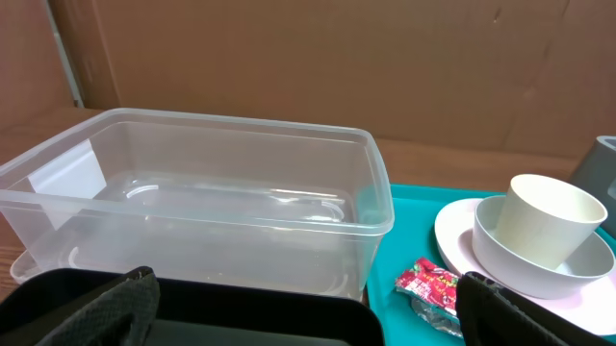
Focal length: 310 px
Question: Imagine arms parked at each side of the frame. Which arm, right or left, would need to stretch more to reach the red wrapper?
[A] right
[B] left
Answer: B

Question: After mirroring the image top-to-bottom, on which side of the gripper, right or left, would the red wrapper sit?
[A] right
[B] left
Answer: A

